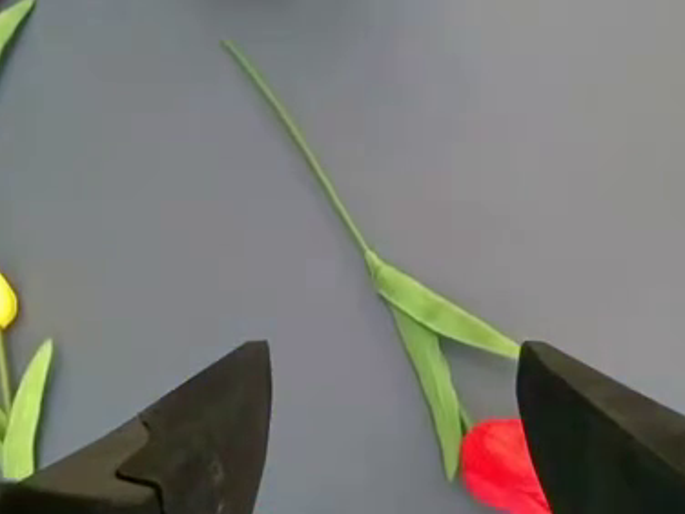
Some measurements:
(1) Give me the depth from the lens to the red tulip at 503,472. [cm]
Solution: ~23.0 cm.
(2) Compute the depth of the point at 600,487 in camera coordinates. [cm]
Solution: ~7.7 cm.
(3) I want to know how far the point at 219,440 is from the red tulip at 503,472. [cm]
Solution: ~18.6 cm.
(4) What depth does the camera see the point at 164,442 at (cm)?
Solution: ~6.7 cm.
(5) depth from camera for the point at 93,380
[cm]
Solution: ~33.3 cm.
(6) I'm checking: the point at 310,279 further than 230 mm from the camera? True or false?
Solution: True.
